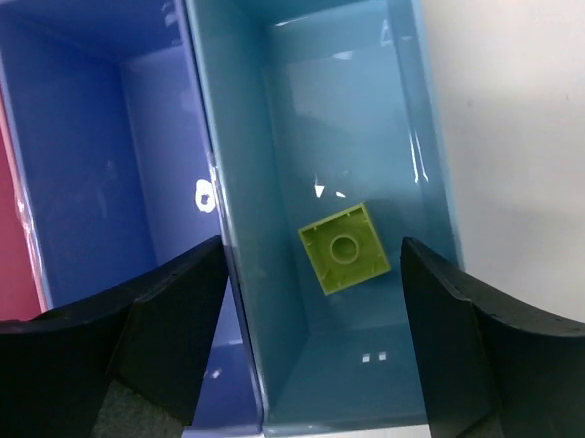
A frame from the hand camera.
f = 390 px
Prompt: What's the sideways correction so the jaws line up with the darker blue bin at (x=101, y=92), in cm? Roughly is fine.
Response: From here, 11 centimeters to the left.

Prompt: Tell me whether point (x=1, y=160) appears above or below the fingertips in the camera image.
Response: In the camera image, point (x=1, y=160) is above the fingertips.

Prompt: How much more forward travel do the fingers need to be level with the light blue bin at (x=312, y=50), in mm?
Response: 98 millimeters in the pointing direction.

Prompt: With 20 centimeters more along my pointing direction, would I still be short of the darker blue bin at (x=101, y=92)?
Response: No.

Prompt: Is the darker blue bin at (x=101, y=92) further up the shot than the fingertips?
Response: Yes.

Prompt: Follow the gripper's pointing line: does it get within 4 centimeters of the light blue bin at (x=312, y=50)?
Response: Yes.

